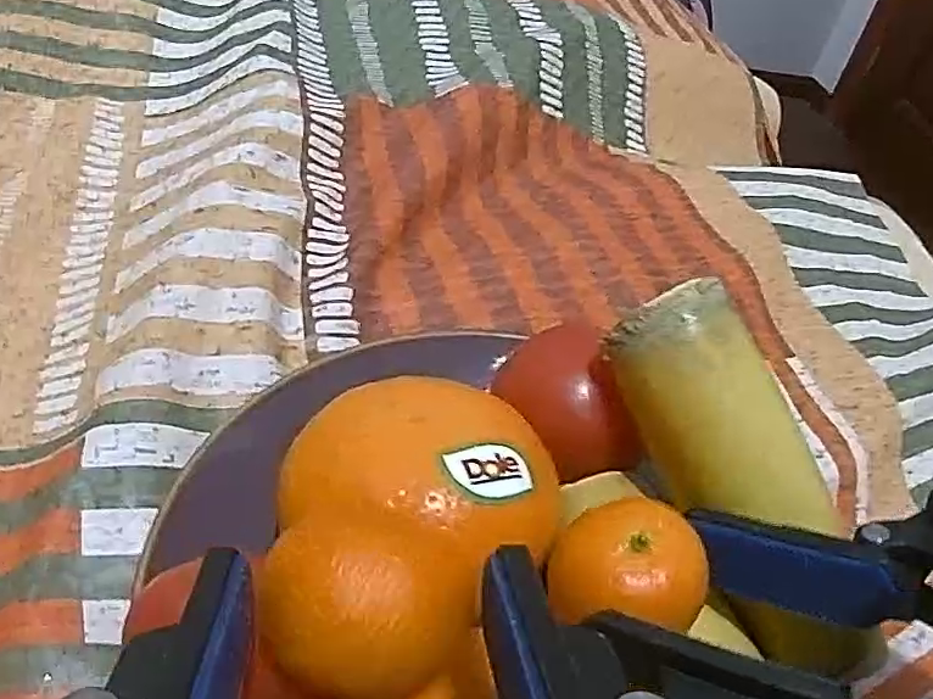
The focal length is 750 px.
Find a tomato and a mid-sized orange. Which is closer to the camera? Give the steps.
Tomato: pixel (558, 380), depth ≈ 19.2 cm
Mid-sized orange: pixel (632, 557), depth ≈ 13.8 cm
Depths: 13.8 < 19.2
Answer: mid-sized orange
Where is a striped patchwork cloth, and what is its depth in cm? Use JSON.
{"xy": [91, 144], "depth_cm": 29.4}
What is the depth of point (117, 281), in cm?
24.2
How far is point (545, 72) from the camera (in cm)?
36.3
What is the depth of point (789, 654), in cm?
15.4
